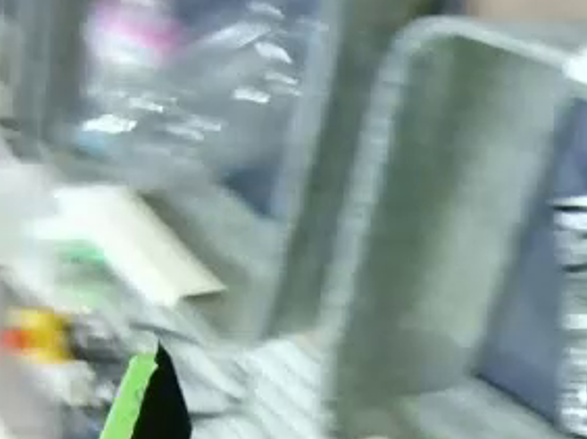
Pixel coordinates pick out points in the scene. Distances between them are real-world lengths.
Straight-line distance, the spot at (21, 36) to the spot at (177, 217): 0.184 m.
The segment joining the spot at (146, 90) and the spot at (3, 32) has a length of 0.266 m.
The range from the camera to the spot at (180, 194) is 0.541 m.
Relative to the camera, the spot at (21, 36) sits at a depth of 0.539 m.
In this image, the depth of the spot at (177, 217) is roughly 0.527 m.
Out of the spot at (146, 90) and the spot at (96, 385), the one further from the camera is the spot at (96, 385).
